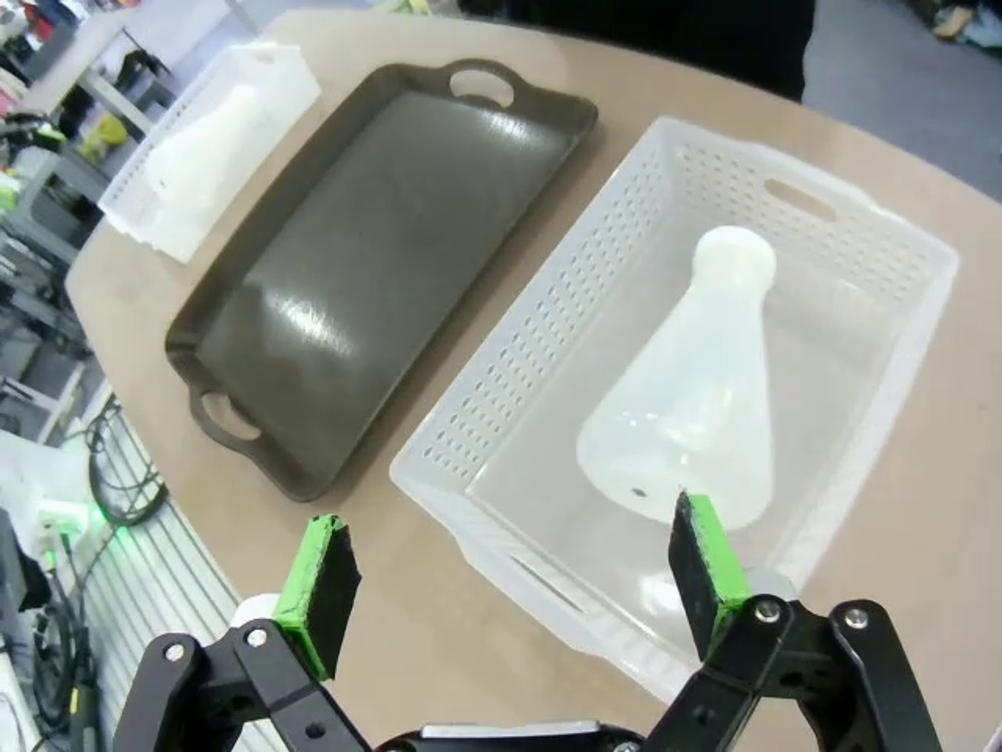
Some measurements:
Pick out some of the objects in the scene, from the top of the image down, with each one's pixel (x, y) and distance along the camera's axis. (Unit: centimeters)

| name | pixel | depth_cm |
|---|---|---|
| white plastic flask | [190, 168] | 52.6 |
| white plastic basket | [130, 206] | 63.4 |
| dark brown tray | [348, 265] | 47.7 |
| white plastic basket | [860, 293] | 32.6 |
| black cable | [149, 491] | 67.7 |
| black cable | [63, 655] | 58.4 |

